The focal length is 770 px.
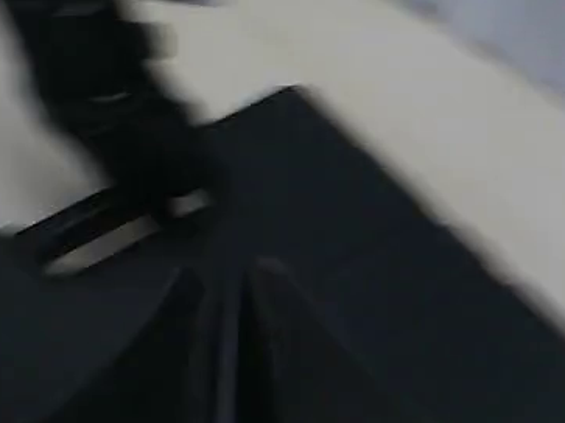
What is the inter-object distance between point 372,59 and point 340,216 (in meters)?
0.253

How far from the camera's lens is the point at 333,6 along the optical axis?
67.0cm

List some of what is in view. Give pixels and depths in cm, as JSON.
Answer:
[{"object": "case", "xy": [385, 263], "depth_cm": 38.9}]

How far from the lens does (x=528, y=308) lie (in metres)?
0.382

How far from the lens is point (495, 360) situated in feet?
1.179

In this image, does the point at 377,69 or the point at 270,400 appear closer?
the point at 270,400

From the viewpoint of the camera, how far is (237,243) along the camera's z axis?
1.274 ft

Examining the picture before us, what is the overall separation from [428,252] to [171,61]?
0.293 metres

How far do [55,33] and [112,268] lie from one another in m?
0.117

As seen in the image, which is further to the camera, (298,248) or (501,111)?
(501,111)

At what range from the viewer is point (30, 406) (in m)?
0.326

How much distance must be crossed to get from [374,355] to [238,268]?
0.246 feet

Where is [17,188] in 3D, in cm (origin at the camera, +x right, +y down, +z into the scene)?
(-17.3, -1.4, 49.2)

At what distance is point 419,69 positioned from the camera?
0.616 meters

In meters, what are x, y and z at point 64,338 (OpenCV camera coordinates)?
(-0.099, 0.057, 0.348)

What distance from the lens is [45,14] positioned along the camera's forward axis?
323 mm

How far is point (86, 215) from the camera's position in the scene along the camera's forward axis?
401 mm
